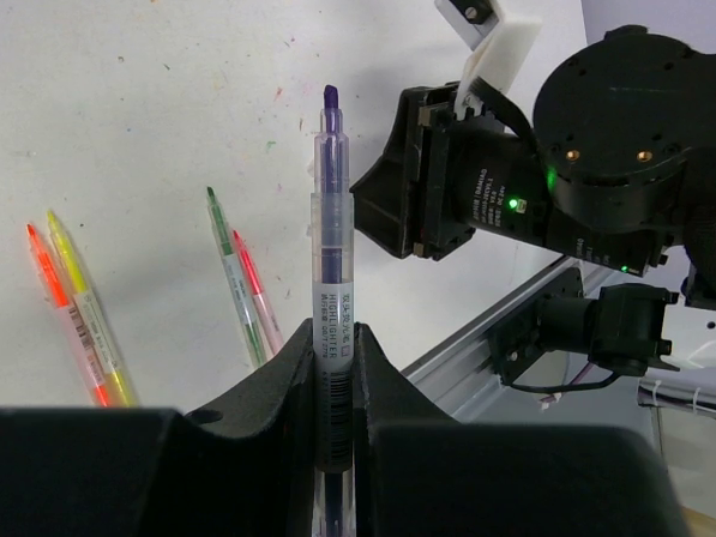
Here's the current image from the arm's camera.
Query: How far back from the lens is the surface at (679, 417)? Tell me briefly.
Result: The camera is 85.4 centimeters from the surface at (679, 417).
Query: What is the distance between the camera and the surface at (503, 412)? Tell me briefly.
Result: 52.1 centimeters or so.
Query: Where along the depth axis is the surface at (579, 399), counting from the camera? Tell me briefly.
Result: I'd say 63.6 centimeters.
